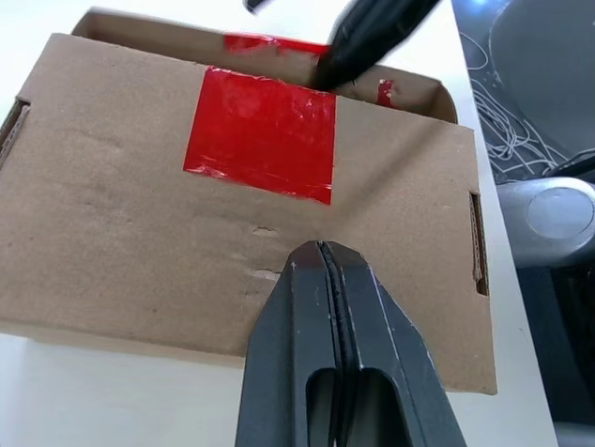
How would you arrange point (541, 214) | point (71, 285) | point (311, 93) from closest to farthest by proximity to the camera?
point (71, 285), point (311, 93), point (541, 214)

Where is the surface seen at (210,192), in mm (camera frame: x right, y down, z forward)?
(-25, -9, 107)

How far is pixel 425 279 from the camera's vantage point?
10.8 cm

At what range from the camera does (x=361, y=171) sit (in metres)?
0.12

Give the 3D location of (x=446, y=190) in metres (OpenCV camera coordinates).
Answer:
(0.049, -0.011, 0.121)

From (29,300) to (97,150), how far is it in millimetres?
44

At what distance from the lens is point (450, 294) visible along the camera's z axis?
107 millimetres

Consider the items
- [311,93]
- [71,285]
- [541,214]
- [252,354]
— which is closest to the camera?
[252,354]

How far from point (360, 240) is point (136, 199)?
0.211 ft

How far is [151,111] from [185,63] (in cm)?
2.3

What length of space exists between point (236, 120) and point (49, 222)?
6.0 cm

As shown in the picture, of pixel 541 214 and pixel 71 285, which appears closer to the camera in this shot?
pixel 71 285

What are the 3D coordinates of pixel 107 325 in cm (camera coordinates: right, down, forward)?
(-4.6, 2.5, 8.8)

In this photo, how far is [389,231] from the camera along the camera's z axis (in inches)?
4.38

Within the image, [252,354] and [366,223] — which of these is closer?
[252,354]

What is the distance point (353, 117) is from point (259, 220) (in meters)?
0.05

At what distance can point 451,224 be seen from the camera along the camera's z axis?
11.6 cm

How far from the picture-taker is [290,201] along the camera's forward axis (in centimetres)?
11.0

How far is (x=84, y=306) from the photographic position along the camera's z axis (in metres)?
0.09

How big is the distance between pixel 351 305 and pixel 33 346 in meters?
0.11

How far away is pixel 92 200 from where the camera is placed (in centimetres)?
10.0

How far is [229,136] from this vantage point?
0.12 metres

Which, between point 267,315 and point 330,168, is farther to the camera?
point 330,168
